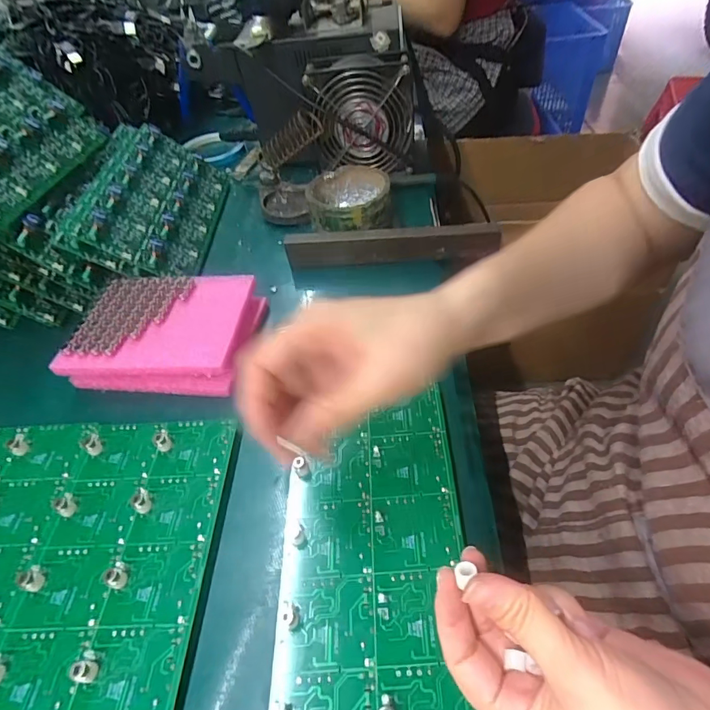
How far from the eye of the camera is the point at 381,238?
44.2 centimetres

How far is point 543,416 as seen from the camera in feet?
1.45

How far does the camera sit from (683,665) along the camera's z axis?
16.2 cm

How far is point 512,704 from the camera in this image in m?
0.17

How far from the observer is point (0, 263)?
0.41 meters

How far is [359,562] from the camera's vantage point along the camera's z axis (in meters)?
0.25

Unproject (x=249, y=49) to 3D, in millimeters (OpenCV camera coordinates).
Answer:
(-110, -326, 500)

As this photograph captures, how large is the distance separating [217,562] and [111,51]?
24.96 inches

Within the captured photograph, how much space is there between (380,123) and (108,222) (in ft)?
1.03

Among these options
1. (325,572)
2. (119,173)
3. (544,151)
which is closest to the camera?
(325,572)

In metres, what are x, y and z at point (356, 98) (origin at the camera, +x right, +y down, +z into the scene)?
(0.004, -0.287, 0.515)

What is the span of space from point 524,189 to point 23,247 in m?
1.09

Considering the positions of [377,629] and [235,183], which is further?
[235,183]

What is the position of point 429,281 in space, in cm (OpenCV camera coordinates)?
(8.2, -7.8, 47.6)

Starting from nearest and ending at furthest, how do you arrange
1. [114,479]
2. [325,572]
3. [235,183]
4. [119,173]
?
[325,572] < [114,479] < [119,173] < [235,183]

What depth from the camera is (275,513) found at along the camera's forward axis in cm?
29.0

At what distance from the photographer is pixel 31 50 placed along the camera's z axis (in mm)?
581

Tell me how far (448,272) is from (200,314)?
248 mm

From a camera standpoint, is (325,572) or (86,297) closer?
(325,572)

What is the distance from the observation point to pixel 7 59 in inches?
18.17

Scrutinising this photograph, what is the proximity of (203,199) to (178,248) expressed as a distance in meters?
0.10

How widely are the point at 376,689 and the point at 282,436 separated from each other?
0.14m

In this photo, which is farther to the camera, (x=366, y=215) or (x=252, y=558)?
(x=366, y=215)
